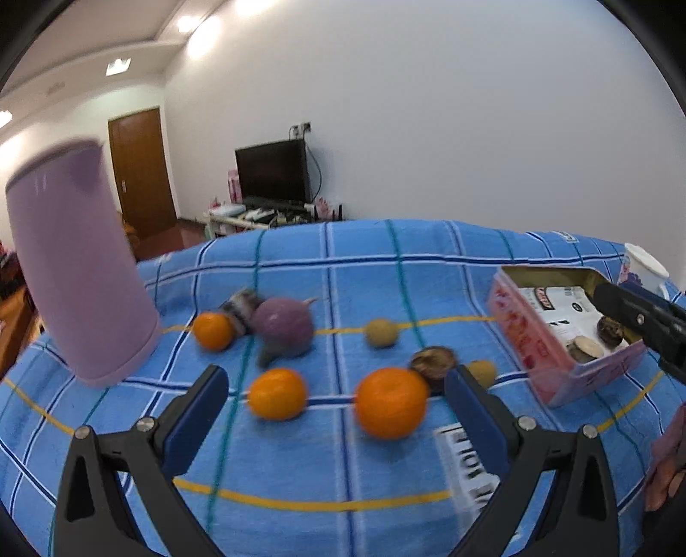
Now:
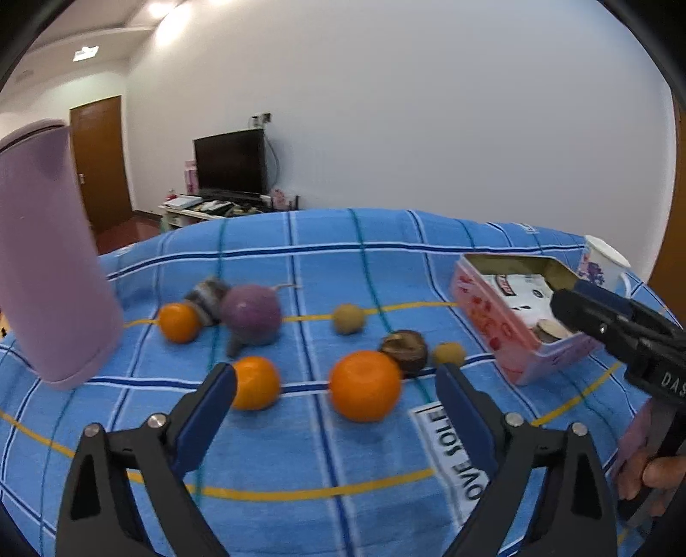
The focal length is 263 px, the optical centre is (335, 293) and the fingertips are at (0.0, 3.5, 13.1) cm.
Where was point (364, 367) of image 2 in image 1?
[390, 382]
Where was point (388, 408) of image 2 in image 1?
[411, 426]
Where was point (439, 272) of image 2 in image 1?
[477, 285]
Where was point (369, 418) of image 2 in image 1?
[391, 435]
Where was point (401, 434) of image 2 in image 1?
[422, 454]
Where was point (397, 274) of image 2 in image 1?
[434, 287]
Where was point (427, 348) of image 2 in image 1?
[459, 365]
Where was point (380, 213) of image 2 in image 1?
[417, 224]
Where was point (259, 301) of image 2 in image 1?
[290, 314]
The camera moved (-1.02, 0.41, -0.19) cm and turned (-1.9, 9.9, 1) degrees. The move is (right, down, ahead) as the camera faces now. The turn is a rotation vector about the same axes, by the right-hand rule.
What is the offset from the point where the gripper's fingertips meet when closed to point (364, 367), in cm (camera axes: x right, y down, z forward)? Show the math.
In image 1: (390, 382)
Lens distortion: too large to triangulate
Depth ≈ 15.5 cm
Right of the camera = (x - centre x) · depth / focal length = (364 - 335) · 15.5 / 263 = 1.7 cm
Down from the camera = (y - centre y) · depth / focal length = (367 - 293) · 15.5 / 263 = 4.4 cm
Offset = (right, down, depth) - fingertips = (1.7, 4.4, 15.5) - (0.0, 3.5, 13.1) = (1.7, 0.9, 2.4) cm
Would the fingertips close on that exact spot? no
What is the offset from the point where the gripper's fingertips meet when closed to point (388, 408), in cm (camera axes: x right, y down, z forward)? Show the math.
In image 1: (411, 426)
Lens distortion: too large to triangulate
Depth ≈ 14.9 cm
Right of the camera ≈ 3.2 cm
Down from the camera ≈ 7.1 cm
Offset = (right, down, depth) - fingertips = (3.2, 7.1, 14.9) - (0.0, 3.5, 13.1) = (3.2, 3.6, 1.8) cm
Would the fingertips close on that exact spot? no
